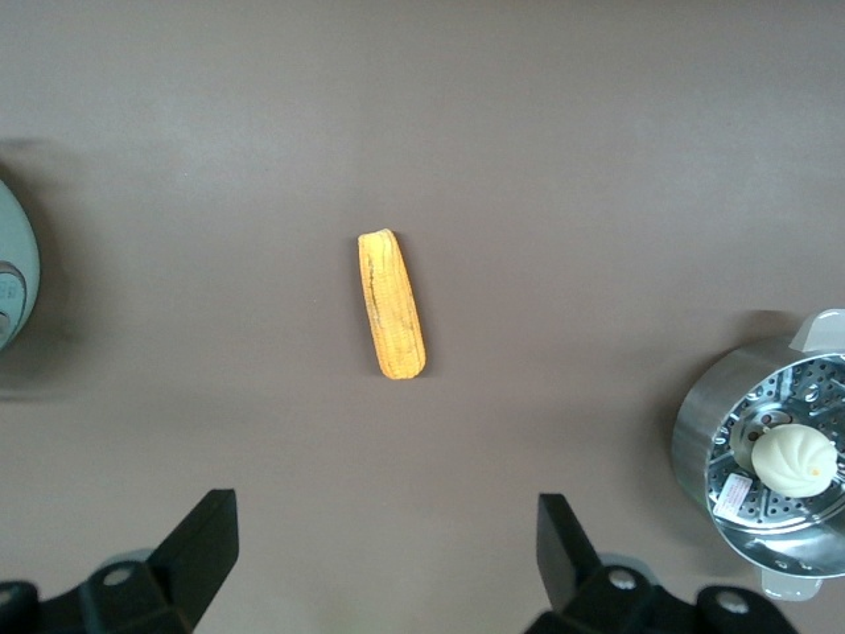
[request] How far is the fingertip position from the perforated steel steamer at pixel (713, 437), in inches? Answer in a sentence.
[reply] The perforated steel steamer at pixel (713, 437) lies roughly 17.4 in from the fingertips.
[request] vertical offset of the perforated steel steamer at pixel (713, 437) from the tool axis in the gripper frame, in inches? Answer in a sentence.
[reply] For the arm to point straight at the perforated steel steamer at pixel (713, 437), its up/down shift in the end effector's frame is 3.7 in down.
